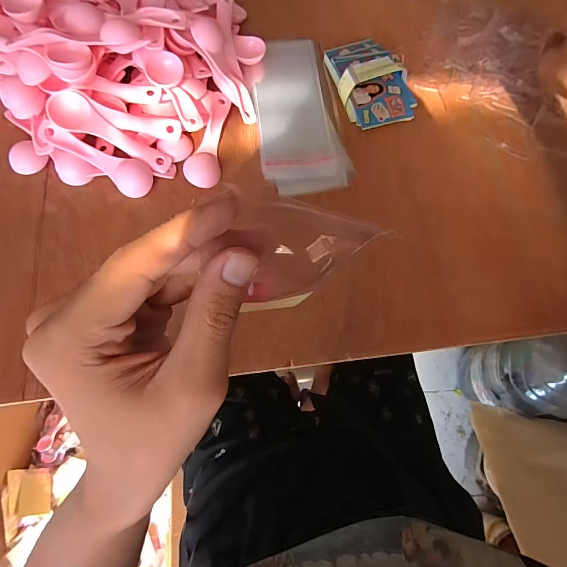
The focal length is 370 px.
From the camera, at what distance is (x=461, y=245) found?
0.345 m

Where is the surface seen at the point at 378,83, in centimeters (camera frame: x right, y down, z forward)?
(10.4, -21.7, 39.6)

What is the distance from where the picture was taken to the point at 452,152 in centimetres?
38.8

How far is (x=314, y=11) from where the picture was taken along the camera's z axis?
1.515 ft

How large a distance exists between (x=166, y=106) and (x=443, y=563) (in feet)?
1.563

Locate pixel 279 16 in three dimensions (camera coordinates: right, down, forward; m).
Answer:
(-0.005, -0.335, 0.462)

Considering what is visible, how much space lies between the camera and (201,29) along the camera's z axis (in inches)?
15.00

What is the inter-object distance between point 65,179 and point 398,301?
341mm

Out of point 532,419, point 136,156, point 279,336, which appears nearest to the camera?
point 279,336

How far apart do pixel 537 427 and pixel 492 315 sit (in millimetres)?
810

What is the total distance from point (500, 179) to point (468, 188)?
3.7cm

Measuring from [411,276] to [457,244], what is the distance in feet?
0.187

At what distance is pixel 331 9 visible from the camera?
459mm

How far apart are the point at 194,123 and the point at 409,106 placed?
0.746 feet

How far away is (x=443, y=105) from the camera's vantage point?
1.355 feet

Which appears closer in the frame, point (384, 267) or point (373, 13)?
point (384, 267)

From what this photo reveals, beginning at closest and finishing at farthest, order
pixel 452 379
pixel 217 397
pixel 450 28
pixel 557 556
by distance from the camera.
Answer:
pixel 217 397 < pixel 450 28 < pixel 557 556 < pixel 452 379

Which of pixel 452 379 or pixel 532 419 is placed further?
pixel 452 379

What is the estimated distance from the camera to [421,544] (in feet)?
0.982

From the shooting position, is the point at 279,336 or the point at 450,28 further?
the point at 450,28

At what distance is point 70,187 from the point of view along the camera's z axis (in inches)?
14.54

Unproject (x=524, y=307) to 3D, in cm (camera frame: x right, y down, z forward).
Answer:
(21.9, 2.2, 32.7)

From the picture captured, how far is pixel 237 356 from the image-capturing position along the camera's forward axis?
309mm
